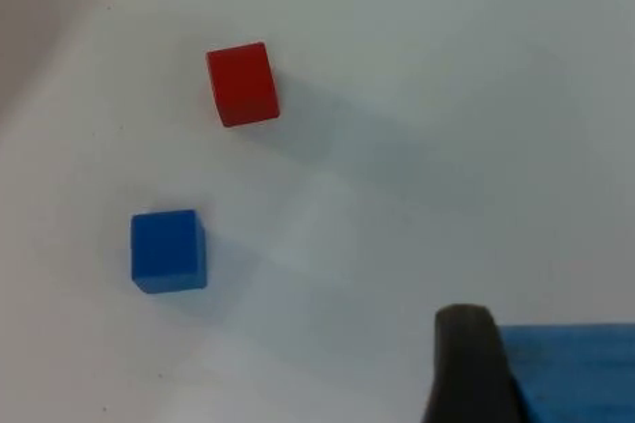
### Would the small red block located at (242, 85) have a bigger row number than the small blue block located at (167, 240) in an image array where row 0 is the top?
no

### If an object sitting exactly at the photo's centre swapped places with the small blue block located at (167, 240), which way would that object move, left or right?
left

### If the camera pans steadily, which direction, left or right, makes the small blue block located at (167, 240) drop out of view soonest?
right

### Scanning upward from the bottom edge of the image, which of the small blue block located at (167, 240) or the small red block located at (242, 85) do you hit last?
the small red block

